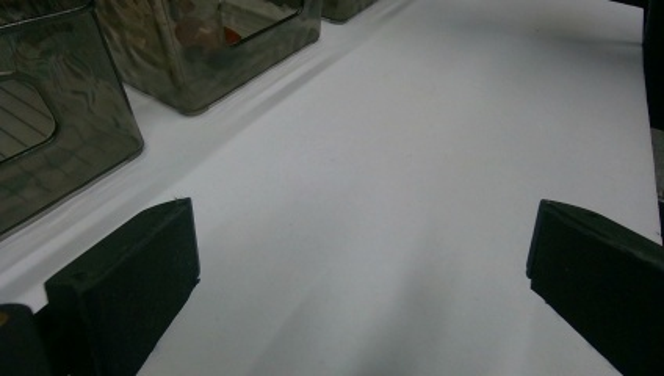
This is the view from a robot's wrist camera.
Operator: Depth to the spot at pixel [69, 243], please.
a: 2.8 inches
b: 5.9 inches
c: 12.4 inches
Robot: b
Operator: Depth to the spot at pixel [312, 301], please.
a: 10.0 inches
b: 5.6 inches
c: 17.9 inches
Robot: b
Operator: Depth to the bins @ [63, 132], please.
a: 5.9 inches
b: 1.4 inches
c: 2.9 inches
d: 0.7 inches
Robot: a
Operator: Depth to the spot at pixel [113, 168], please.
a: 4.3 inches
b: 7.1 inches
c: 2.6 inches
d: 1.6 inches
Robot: b
